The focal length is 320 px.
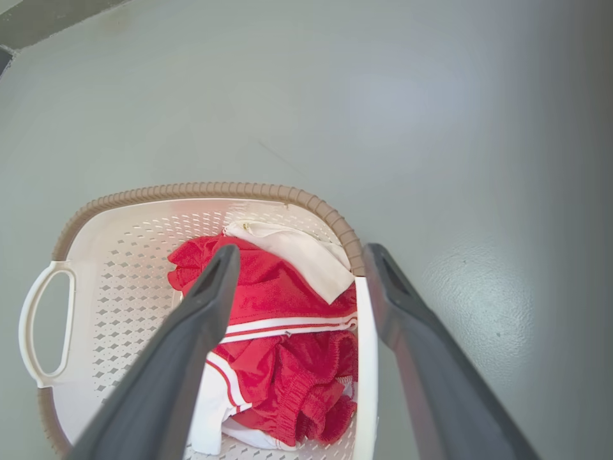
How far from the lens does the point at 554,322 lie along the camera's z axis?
252 mm

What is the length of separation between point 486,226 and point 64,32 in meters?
0.86

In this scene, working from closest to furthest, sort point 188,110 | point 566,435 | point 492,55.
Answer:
1. point 566,435
2. point 492,55
3. point 188,110

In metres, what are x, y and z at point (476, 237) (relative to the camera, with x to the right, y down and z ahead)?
(0.150, 0.007, 0.282)

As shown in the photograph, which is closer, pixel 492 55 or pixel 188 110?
pixel 492 55

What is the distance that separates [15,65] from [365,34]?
85.0cm

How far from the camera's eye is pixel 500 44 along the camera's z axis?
302mm

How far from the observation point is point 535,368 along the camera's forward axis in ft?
0.82

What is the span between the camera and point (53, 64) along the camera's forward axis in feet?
2.04

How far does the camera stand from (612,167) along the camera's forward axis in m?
0.25

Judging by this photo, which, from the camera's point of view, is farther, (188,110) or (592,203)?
(188,110)

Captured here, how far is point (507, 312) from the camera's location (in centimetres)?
26.4

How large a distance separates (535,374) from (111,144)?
624 mm

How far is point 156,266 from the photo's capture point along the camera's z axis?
1.127ft

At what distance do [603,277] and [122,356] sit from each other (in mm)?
435

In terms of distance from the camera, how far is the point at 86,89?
1.826 ft

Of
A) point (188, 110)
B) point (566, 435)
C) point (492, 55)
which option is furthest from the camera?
point (188, 110)

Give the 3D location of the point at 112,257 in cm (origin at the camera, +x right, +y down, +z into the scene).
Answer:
(-19.7, 2.9, 30.4)

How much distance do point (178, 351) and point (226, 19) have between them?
20.29 inches

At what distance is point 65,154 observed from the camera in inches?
21.62

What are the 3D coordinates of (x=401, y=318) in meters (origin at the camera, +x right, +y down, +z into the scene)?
(0.024, 0.023, 0.081)

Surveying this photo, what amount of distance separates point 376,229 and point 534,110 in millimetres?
173

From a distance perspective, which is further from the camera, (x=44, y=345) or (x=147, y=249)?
(x=44, y=345)
